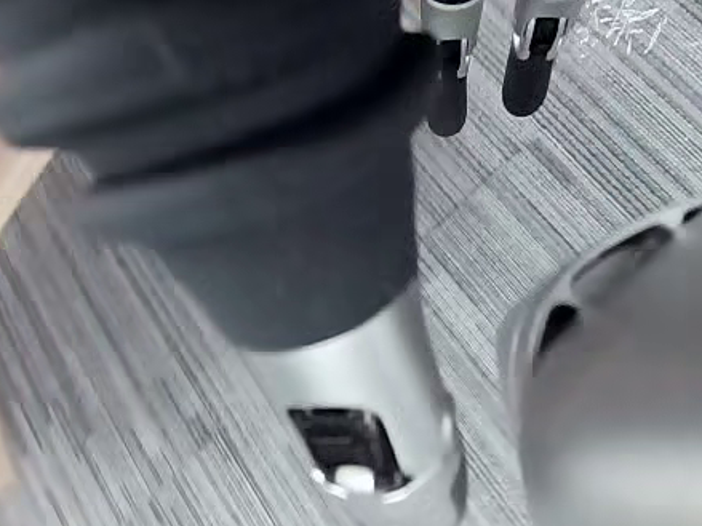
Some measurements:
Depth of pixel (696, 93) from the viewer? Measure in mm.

Approximately 460 mm.

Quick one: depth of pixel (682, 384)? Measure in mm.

The depth is 110 mm.

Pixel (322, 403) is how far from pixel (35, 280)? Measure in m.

My estimate is 0.998 m.

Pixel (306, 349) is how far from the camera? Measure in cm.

Estimated at 10.0 cm.

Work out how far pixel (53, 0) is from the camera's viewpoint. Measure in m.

Approximately 0.061 m.

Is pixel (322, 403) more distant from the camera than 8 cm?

Yes

